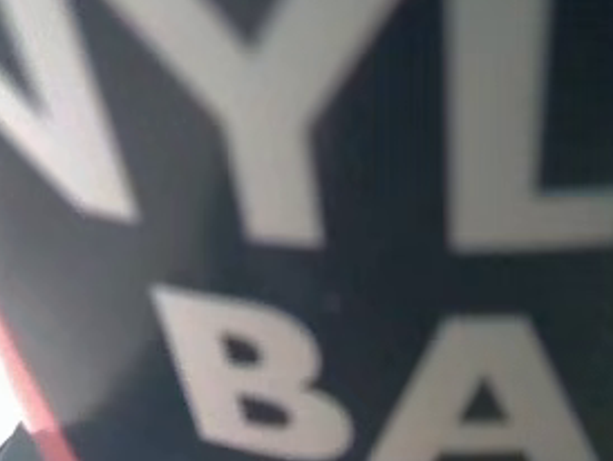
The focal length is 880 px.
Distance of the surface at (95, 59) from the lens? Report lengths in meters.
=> 0.038 meters
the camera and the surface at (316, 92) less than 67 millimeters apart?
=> yes
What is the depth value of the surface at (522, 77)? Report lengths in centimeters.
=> 3.4 centimeters
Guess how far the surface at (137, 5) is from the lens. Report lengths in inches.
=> 1.4 inches
